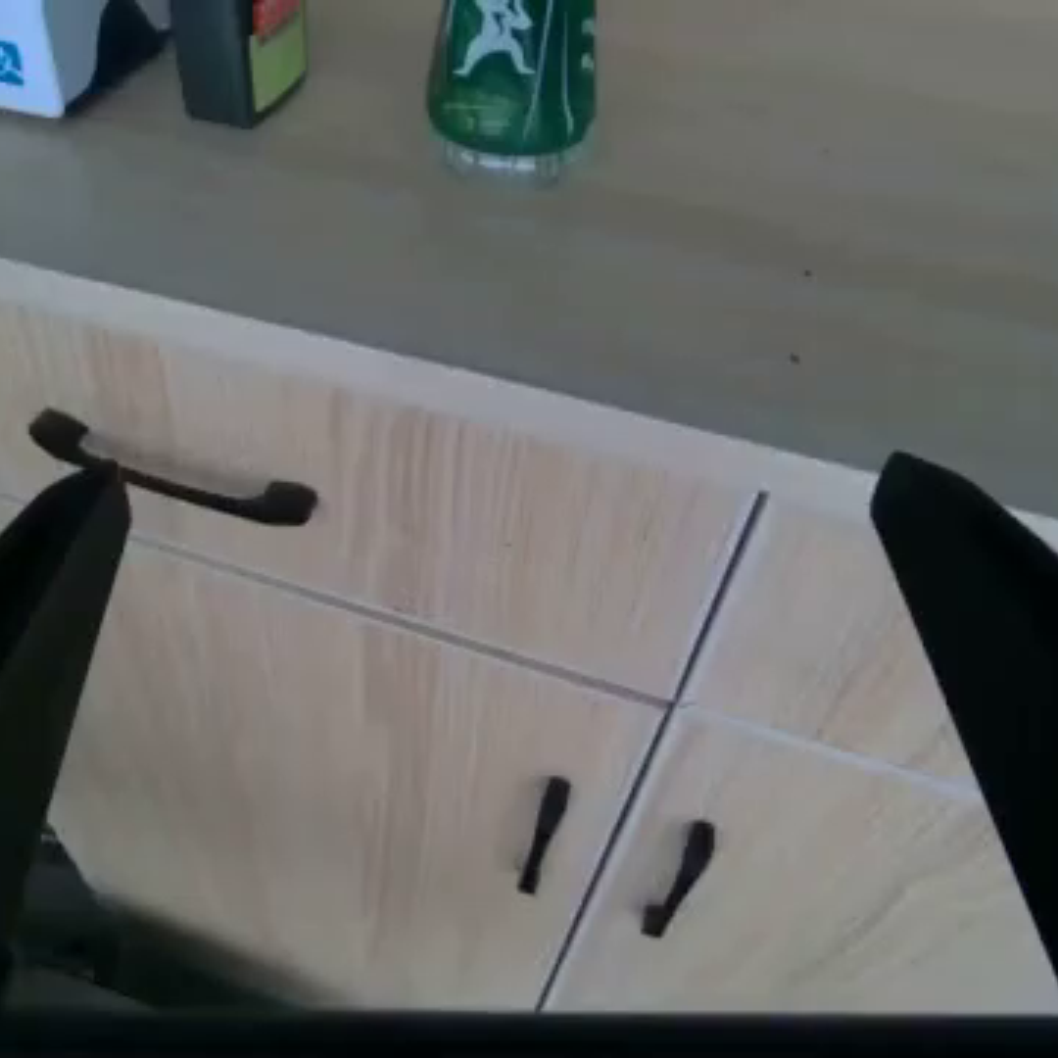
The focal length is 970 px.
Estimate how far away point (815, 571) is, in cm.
33.5
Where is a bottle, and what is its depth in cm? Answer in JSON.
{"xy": [512, 83], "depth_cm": 36.0}
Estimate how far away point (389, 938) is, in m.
0.83
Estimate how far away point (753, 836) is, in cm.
49.8
